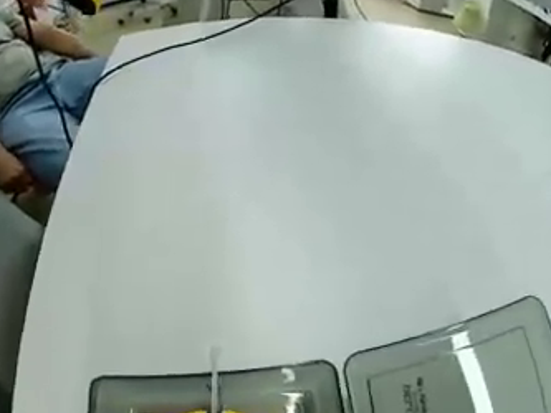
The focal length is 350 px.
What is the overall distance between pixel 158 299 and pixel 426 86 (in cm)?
45.0

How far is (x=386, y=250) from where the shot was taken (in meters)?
0.251

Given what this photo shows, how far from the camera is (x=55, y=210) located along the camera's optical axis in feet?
0.858

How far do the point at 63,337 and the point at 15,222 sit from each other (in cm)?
11.4

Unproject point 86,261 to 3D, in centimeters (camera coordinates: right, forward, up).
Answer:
(-13.8, 22.7, -3.9)

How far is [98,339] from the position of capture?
0.187m

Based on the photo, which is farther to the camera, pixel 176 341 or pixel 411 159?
pixel 411 159

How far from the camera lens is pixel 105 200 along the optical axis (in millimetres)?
270

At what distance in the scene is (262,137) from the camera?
33.2 cm

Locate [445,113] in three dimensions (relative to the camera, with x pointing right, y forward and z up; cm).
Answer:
(22.5, 40.5, 12.6)

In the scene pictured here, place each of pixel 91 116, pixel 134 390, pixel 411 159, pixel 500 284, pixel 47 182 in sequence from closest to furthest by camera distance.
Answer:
1. pixel 134 390
2. pixel 500 284
3. pixel 411 159
4. pixel 91 116
5. pixel 47 182

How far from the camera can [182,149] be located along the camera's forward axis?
31.6cm

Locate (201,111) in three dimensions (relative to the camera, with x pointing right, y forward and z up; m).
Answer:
(-0.076, 0.363, 0.105)

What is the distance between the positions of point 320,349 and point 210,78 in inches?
13.73

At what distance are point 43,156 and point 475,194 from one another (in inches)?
31.53

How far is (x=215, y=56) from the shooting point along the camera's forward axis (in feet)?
1.537

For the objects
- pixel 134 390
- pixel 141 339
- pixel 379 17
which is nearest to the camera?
pixel 134 390

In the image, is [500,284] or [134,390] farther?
[500,284]

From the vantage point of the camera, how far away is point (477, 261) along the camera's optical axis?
250 millimetres

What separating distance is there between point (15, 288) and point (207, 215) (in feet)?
0.542

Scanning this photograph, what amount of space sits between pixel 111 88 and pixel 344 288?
38.3 cm

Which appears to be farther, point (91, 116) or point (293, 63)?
point (293, 63)

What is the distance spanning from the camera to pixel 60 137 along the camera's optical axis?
0.691 meters
